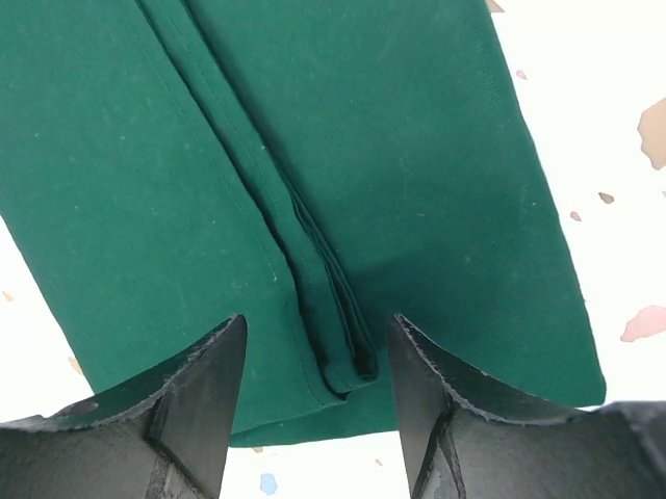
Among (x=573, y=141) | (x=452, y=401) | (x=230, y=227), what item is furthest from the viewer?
(x=230, y=227)

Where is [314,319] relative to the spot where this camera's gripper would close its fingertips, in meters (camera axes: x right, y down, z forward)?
(-0.002, 0.003, 0.016)

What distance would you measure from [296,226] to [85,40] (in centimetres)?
12.0

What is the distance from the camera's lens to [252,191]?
0.164 m

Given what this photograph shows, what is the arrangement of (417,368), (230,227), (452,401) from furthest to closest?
(230,227), (417,368), (452,401)

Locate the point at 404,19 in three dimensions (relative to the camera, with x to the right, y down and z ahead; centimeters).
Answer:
(2.2, -8.0, 13.8)

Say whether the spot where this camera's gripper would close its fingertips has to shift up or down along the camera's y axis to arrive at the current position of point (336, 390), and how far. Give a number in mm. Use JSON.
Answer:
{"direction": "down", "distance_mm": 31}

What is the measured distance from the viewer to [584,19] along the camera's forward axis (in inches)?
5.41

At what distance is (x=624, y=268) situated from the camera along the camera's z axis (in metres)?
0.149

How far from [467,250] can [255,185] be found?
0.284 feet

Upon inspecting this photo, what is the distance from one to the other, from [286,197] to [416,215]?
0.167ft

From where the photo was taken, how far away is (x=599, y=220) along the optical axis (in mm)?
148

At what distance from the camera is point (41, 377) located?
28.0 cm

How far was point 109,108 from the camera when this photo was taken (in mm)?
173

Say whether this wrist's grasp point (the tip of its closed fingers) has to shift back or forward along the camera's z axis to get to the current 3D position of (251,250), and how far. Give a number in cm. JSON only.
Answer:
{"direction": "forward", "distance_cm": 2.2}

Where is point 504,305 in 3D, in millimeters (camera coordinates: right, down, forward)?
(62, 20, 153)

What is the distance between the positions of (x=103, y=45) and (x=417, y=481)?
197 mm

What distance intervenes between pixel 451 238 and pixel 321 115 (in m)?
0.067

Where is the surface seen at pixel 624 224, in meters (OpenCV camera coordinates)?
(0.104, -0.011, 0.146)

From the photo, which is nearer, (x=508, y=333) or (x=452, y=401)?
(x=452, y=401)

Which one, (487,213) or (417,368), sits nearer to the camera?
(417,368)

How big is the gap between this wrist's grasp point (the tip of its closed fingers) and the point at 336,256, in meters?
0.029

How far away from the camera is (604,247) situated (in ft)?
0.491

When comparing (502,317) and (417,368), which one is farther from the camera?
(502,317)

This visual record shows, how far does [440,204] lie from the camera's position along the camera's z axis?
15.0 cm

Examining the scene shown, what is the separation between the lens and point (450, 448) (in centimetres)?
7.2

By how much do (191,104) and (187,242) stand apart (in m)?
0.059
